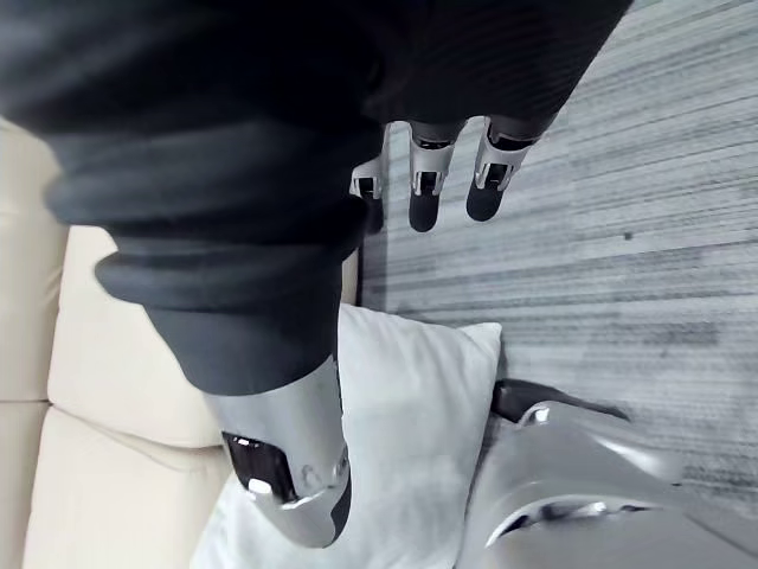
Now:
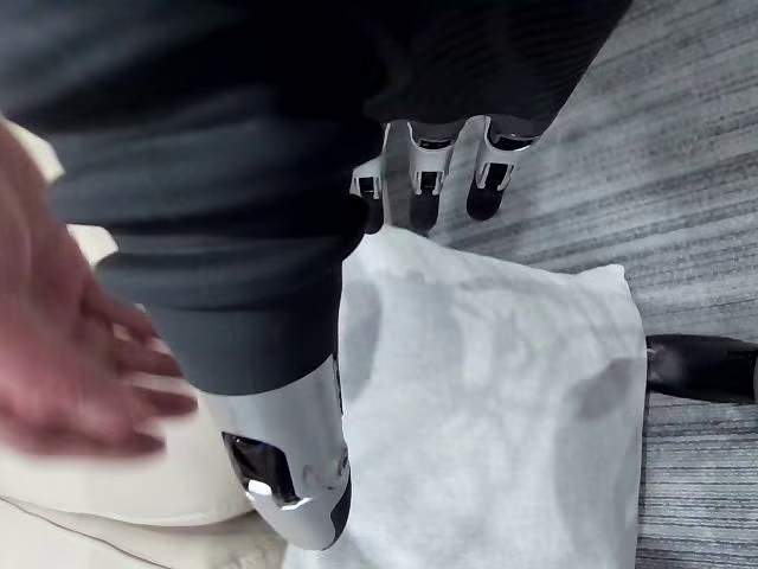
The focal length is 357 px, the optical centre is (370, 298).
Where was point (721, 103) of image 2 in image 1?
[590, 223]
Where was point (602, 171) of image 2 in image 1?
[494, 260]
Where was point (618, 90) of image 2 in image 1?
[520, 196]
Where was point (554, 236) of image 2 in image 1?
[452, 303]
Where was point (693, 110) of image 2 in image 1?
[568, 225]
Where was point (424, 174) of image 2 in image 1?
on the gripper
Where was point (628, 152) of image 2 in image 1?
[515, 249]
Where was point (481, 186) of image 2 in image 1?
on the gripper
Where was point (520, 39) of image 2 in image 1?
on the gripper
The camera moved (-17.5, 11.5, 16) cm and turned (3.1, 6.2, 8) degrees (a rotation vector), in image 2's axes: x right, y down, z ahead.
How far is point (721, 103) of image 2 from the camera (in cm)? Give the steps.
Same point in image 1: (590, 223)
Lens distortion: too large to triangulate
Depth by eye ~ 43.3 cm
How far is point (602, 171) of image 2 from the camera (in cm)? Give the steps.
Same point in image 1: (494, 260)
Lens distortion: small
With the camera's turn undone = (494, 260) rotated by (-3.1, -6.2, -8) degrees = (447, 267)
Parallax in x = 447 - 602 = -155 px
Pixels from centre = 447 - 370 = 77 px
Depth = (focal length * move right - pixels from centre * move ahead) / parallax = (357 * (-17.5) - 77 * 16) / (-155) = (-6247.5 - 1232) / (-155) = -7479.5 / (-155) = 48.3 cm
